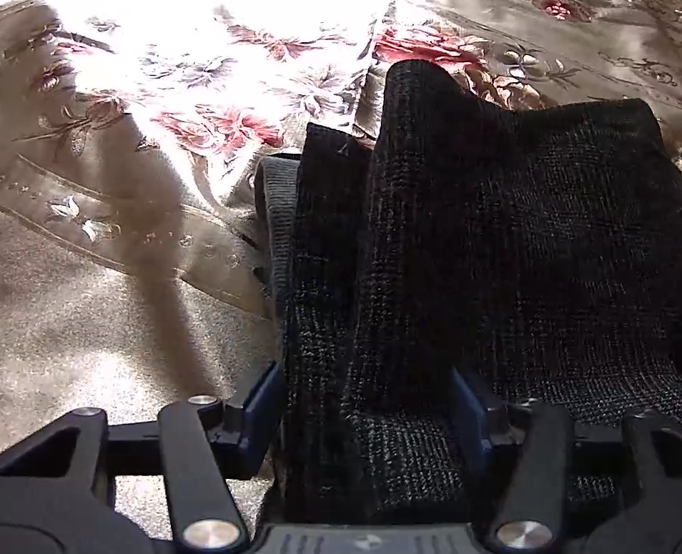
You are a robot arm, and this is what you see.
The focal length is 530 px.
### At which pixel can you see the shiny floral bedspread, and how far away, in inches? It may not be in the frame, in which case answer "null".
133,42, 14.2 inches

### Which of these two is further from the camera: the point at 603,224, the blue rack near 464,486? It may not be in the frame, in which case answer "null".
null

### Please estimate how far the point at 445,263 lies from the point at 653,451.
4.1 inches

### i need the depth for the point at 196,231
8.6 inches

